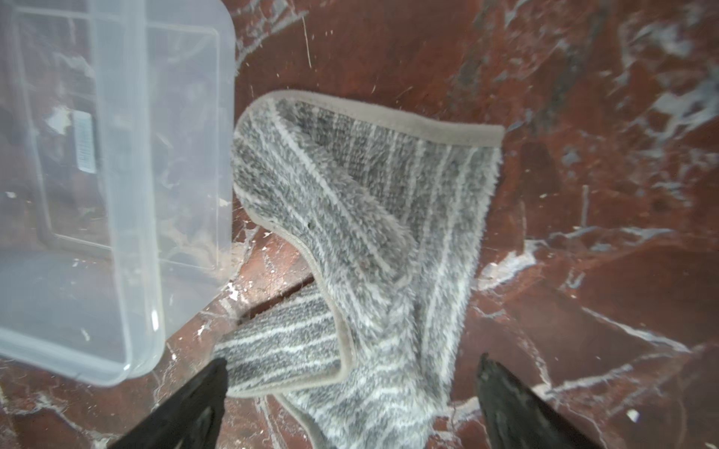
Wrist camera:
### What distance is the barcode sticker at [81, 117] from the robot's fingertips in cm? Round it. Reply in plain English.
Distance from the fingertips to the barcode sticker at [81, 117]: 22 cm.

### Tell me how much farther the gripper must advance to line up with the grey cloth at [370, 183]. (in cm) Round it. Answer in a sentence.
Depth-wise, along the approach, the grey cloth at [370, 183] lies in front of the fingers by 7 cm.

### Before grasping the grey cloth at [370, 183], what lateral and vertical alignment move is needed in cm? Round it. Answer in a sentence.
Pointing the fingers straight at the grey cloth at [370, 183] calls for a shift of 1 cm to the right and 5 cm up.

